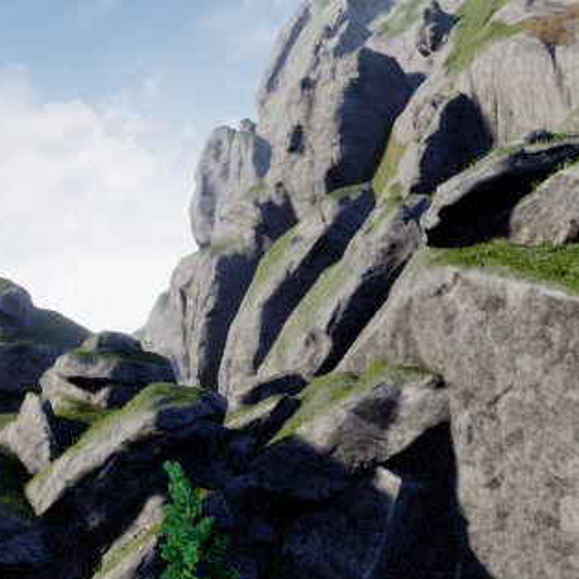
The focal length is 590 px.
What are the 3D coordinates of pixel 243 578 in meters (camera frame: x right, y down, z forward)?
(-2.75, 15.19, 32.48)

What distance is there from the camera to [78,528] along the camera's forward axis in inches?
1253

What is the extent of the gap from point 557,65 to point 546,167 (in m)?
24.8

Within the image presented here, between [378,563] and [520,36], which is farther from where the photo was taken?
[520,36]

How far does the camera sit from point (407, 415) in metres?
35.7

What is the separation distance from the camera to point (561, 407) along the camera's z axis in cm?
2869

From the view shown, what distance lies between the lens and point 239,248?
76305 mm

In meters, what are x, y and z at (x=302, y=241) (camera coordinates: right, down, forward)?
(0.94, -5.62, 68.29)

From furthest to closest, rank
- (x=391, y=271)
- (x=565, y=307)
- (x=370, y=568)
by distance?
(x=391, y=271)
(x=370, y=568)
(x=565, y=307)

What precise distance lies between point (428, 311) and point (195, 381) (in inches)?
1782

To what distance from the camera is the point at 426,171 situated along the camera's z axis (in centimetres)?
5709

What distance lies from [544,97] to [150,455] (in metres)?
45.4

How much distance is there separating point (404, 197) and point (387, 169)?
680 inches

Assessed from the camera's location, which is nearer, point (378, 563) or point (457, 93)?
point (378, 563)

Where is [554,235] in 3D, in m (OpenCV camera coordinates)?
(13.21, -2.93, 33.56)

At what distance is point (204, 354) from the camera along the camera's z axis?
2844 inches

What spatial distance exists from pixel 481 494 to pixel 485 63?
41907 millimetres

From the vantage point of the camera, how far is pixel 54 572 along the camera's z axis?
33.0 metres

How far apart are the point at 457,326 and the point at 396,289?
886 cm

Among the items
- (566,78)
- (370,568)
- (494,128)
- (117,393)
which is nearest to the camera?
(370,568)

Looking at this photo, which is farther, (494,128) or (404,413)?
(494,128)

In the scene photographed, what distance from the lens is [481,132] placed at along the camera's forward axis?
5888 centimetres

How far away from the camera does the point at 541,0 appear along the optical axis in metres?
65.7
